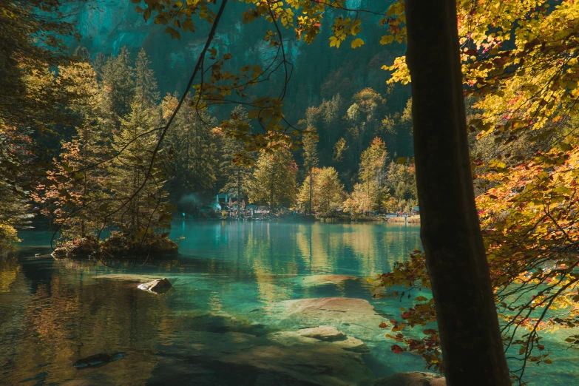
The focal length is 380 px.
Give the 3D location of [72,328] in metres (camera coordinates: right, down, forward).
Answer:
(-5.53, 3.45, 9.78)

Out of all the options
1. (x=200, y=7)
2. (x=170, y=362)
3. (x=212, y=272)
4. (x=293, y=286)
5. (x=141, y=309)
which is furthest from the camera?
(x=212, y=272)

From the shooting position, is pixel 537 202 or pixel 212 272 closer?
pixel 537 202

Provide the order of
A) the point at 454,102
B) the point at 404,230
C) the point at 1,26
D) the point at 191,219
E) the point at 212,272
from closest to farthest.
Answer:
the point at 454,102 < the point at 1,26 < the point at 212,272 < the point at 404,230 < the point at 191,219

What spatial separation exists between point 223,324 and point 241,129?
28.9 feet

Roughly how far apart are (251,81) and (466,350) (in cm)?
251

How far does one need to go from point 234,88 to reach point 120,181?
24565 millimetres

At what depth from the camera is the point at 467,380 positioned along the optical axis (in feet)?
5.30

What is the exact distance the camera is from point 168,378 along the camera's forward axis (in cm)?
712

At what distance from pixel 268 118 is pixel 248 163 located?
922mm

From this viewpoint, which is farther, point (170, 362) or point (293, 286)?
point (293, 286)

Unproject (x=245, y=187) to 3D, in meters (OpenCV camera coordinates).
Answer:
(-8.17, -1.04, 72.06)

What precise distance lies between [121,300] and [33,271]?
755cm

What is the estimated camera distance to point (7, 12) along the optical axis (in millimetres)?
9516

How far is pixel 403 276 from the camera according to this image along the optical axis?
4363 mm

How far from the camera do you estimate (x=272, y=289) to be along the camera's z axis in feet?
52.0

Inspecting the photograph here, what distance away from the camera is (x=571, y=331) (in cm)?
1041

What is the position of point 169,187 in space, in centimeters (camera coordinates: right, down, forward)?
(-1808, -84, 5809)

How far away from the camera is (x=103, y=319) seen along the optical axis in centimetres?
1073

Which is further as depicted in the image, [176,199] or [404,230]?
[176,199]

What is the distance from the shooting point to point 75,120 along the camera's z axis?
11.7 metres

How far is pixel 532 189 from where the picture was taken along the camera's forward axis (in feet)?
13.3

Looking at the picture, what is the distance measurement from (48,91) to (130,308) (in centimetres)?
686
